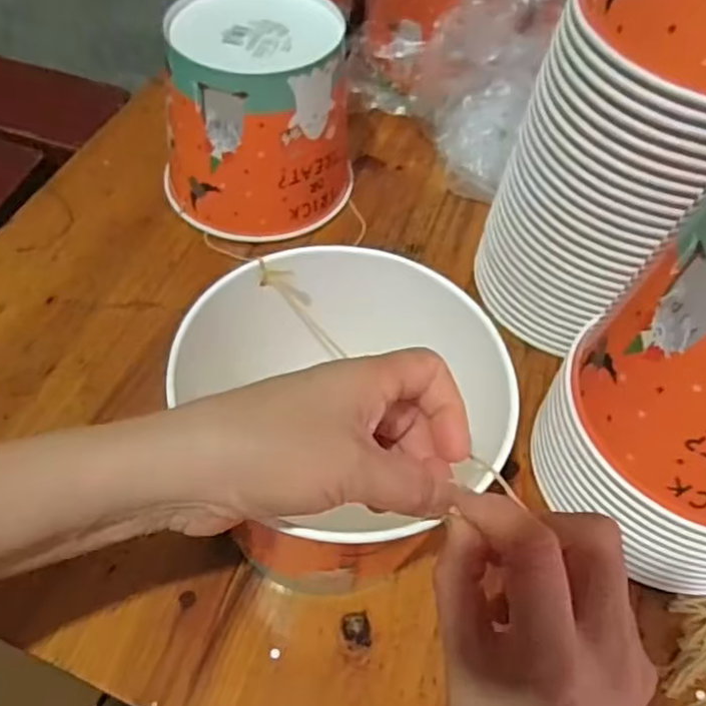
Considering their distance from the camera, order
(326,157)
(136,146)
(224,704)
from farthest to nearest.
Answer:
(136,146)
(326,157)
(224,704)

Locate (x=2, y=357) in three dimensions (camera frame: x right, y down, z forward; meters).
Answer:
(-0.252, 0.004, 0.457)

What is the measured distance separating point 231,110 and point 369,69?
208 mm

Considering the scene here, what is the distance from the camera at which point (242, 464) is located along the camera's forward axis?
0.720ft

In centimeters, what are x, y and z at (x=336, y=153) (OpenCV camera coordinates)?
(-1.7, -15.8, 54.7)

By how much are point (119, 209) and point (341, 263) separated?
28.3 cm

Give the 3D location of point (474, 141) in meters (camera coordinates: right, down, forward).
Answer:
(0.097, -0.174, 0.579)

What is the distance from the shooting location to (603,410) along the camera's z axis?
36.9 centimetres

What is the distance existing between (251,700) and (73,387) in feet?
0.788

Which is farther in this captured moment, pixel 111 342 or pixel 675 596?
pixel 111 342

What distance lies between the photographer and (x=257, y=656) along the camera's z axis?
0.359 meters

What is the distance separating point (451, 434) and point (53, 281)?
36.5cm

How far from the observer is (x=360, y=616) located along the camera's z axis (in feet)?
1.244

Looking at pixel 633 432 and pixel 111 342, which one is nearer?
pixel 633 432

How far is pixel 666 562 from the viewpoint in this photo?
39.1 centimetres

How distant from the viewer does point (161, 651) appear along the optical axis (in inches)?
14.06

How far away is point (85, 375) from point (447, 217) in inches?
12.69

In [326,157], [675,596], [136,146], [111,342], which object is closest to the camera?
[675,596]

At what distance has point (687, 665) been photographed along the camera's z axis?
0.376m

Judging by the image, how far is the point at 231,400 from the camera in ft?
0.746

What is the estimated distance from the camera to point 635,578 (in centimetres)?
40.4

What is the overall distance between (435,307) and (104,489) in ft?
0.655

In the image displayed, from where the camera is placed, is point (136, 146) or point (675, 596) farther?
point (136, 146)
